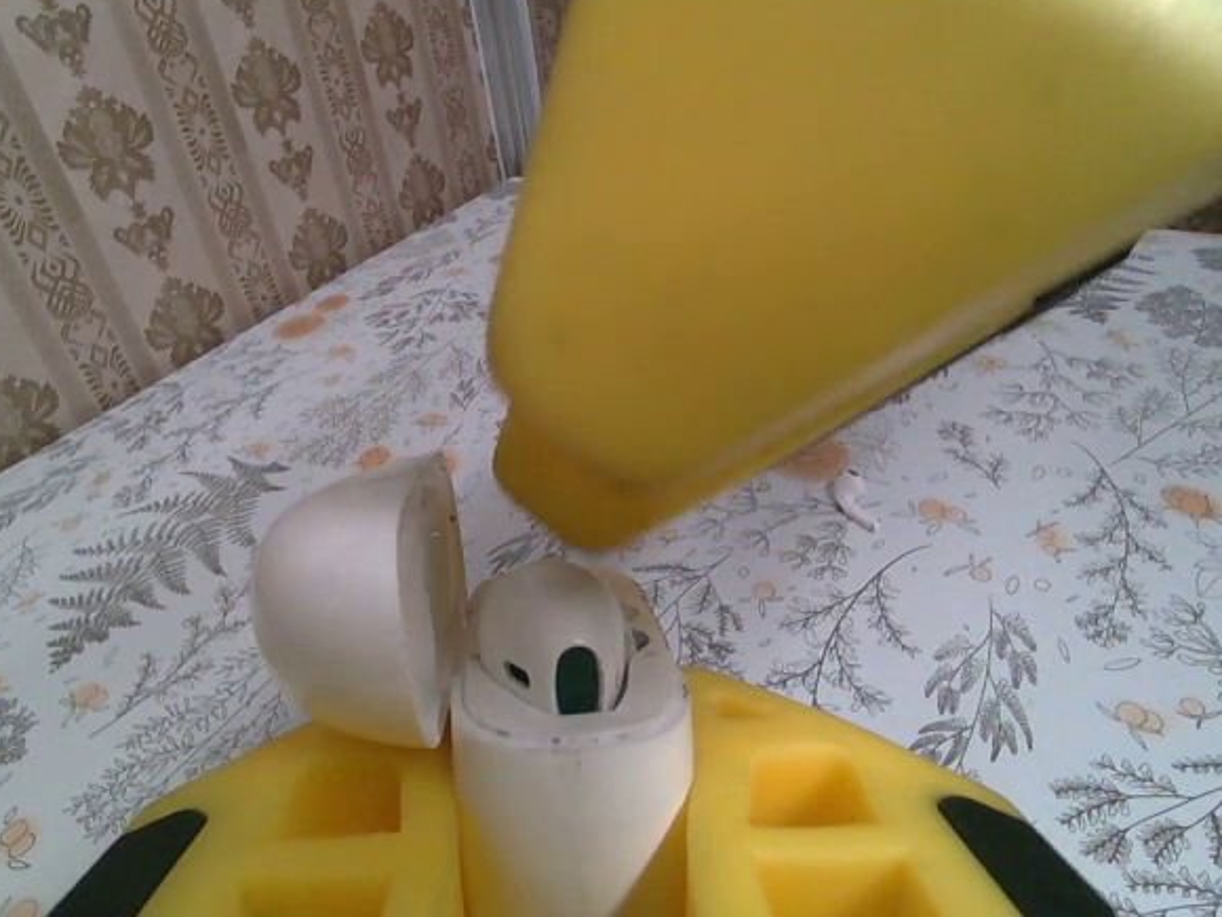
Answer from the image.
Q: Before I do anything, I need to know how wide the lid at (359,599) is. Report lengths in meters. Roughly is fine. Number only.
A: 0.02
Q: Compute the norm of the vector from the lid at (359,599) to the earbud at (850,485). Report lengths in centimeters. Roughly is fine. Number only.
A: 37
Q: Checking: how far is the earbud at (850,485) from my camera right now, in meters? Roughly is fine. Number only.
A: 0.40
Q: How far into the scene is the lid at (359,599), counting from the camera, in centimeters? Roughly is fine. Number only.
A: 6
